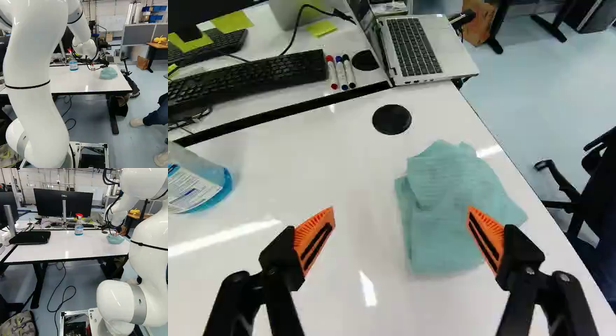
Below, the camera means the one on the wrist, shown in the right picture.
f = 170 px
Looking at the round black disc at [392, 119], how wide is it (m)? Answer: 0.089 m
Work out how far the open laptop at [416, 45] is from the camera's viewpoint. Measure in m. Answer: 0.466 m
